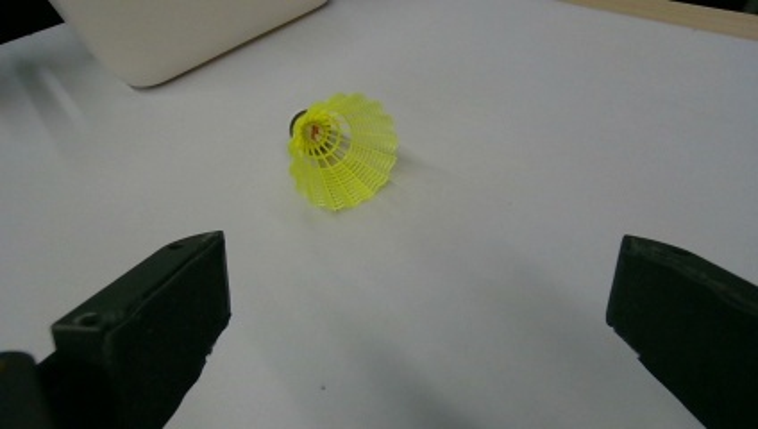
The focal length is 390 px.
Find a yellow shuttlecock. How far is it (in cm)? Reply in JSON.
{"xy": [344, 143], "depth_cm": 24.7}
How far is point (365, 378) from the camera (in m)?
0.161
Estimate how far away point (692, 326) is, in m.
0.068
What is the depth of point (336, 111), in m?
0.220
